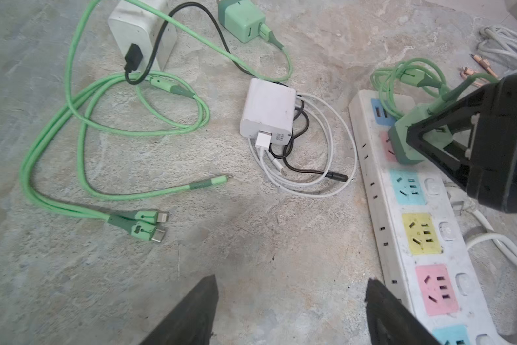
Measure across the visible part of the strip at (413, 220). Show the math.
Physical size: about 8.7 cm
Endpoints: (374, 235), (452, 207)
Size in the image = sqrt((452 - 374)^2 + (235 - 207)^2) = 83 px
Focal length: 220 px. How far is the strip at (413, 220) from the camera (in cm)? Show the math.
Depth = focal length * physical size / size in the image = 220 * 8.7 / 83 = 23.1 cm
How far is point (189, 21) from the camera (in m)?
0.277
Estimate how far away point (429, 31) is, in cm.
42.6
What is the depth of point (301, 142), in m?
0.246
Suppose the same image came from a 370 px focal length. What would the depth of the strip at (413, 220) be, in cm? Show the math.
Depth = focal length * physical size / size in the image = 370 * 8.7 / 83 = 38.8 cm
